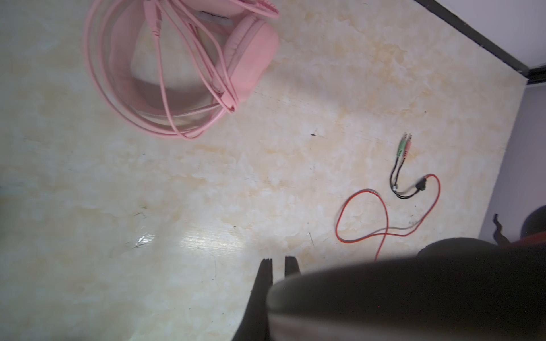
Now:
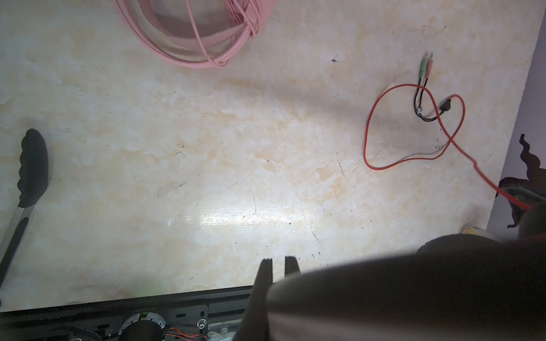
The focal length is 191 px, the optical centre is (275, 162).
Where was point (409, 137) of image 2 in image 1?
[383, 211]
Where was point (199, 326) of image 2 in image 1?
out of view
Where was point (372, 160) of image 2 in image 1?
[344, 232]
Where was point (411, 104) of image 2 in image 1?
[387, 180]
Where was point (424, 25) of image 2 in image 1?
[405, 109]
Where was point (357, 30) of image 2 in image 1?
[338, 109]
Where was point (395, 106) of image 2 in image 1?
[372, 181]
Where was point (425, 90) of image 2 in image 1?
[402, 169]
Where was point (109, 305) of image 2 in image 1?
out of view
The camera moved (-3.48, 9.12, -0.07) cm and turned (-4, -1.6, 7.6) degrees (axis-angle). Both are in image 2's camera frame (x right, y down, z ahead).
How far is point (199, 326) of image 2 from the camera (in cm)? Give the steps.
Same point in image 1: out of view, so can't triangulate
Estimated depth ≈ 33.6 cm
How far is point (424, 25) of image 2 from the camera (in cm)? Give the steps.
Same point in image 1: (405, 109)
Lens distortion: small, but non-square pixels can throw off triangulation
Estimated depth ≈ 38.7 cm
